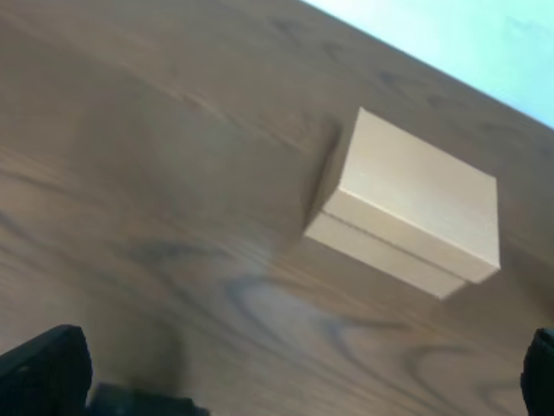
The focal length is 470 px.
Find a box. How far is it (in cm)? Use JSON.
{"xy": [404, 205], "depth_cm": 49.7}
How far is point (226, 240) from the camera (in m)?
0.51
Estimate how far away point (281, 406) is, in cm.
43.8
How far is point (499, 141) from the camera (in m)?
0.82
